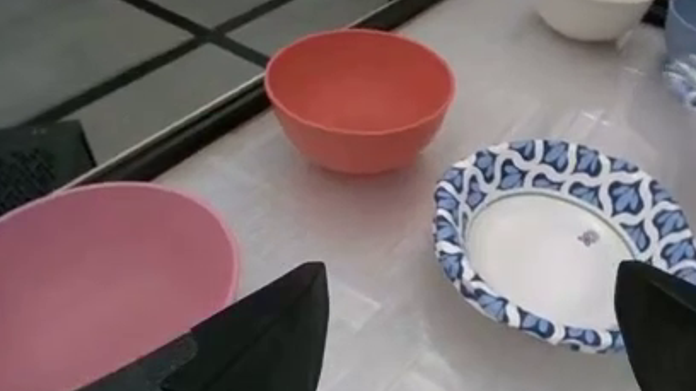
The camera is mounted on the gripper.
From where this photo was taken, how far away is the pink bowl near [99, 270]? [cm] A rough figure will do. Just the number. 33
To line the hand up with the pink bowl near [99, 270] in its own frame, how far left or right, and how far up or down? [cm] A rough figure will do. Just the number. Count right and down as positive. -21, 10
